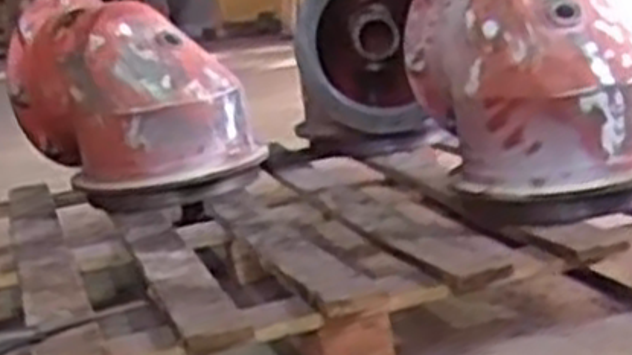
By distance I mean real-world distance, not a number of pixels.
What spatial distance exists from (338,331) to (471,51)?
1.414 feet

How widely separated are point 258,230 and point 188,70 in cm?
35.8

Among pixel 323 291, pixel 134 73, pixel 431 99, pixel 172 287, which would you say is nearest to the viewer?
pixel 323 291

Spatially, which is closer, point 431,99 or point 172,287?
point 172,287

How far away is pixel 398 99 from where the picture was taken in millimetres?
2145

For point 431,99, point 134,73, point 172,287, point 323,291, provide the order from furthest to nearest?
point 134,73, point 431,99, point 172,287, point 323,291

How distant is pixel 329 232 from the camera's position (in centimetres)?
201.3

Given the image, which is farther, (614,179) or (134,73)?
(134,73)

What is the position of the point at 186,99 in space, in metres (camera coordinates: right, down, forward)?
(-0.215, -0.129, 1.938)

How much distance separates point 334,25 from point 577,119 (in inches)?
25.33

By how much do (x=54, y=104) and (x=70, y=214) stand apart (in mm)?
461

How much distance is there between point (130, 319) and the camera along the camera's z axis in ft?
4.69

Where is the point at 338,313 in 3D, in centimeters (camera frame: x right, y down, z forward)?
(2.7, 15.7, 133.0)

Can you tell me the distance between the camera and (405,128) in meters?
2.10

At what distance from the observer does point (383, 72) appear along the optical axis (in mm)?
2116

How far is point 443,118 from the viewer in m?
1.70

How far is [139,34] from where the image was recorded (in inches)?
76.78

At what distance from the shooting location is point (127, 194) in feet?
6.47

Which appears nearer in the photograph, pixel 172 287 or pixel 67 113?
pixel 172 287

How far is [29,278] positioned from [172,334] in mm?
357

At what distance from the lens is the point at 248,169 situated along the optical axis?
2012 millimetres

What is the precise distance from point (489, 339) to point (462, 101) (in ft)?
1.06

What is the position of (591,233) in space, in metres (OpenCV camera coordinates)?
(0.361, 0.074, 1.479)
